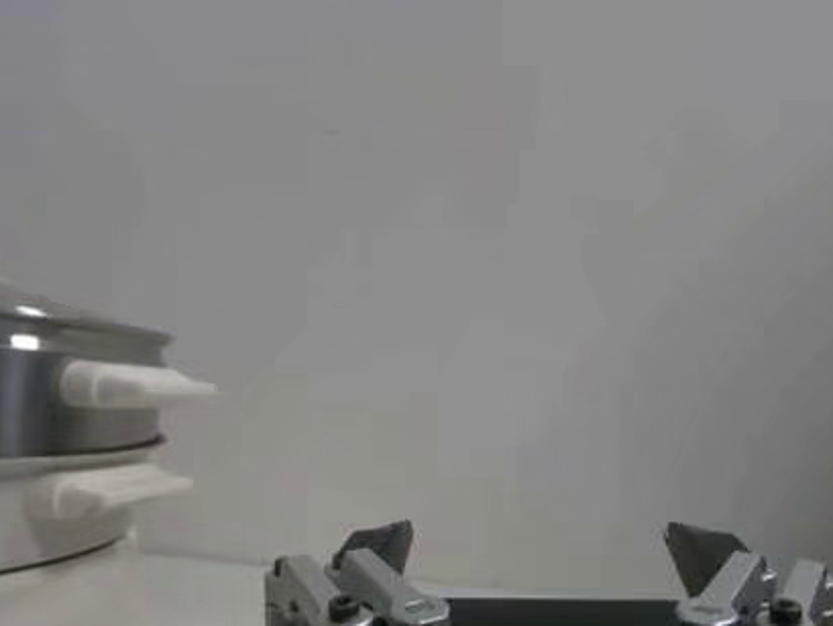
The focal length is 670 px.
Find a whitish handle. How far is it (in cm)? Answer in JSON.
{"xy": [70, 496], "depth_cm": 34.4}
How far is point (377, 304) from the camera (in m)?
0.71
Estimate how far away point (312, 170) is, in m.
0.70
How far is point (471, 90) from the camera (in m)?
0.70
